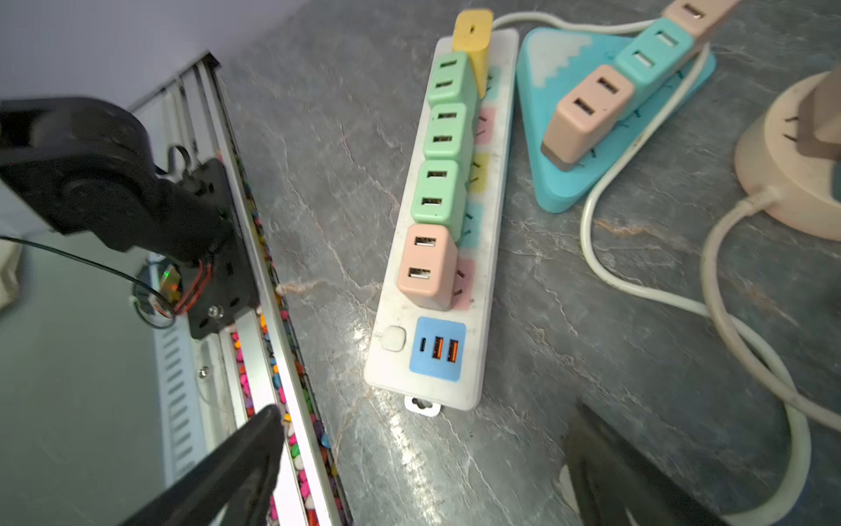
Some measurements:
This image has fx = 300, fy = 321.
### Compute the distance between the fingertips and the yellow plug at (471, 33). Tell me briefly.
Around 23.2 centimeters, I'd say.

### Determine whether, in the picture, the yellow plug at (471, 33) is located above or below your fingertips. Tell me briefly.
In the picture, the yellow plug at (471, 33) is above the fingertips.

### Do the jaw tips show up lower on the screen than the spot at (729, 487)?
No.

